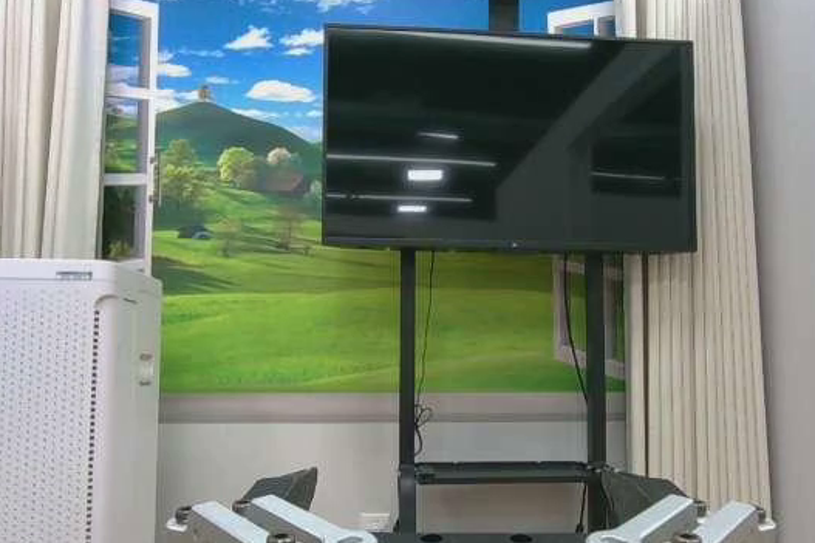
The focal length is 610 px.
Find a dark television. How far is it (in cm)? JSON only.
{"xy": [509, 140], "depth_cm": 152.3}
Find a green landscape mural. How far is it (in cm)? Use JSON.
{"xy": [255, 276], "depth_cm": 173.2}
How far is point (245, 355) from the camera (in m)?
1.72
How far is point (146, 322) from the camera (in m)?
1.39
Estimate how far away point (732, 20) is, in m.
1.69
